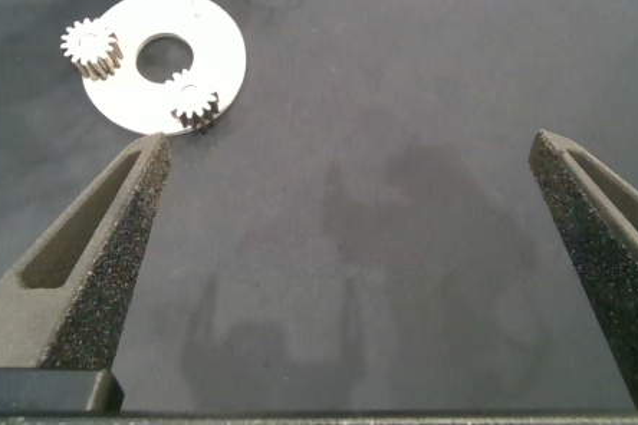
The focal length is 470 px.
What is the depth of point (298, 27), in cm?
42.6
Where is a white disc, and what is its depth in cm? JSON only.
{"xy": [158, 15], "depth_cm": 40.7}
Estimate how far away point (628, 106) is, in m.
0.428
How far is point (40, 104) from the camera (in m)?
0.387
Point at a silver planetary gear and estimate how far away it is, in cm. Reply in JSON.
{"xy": [91, 42], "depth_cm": 38.0}
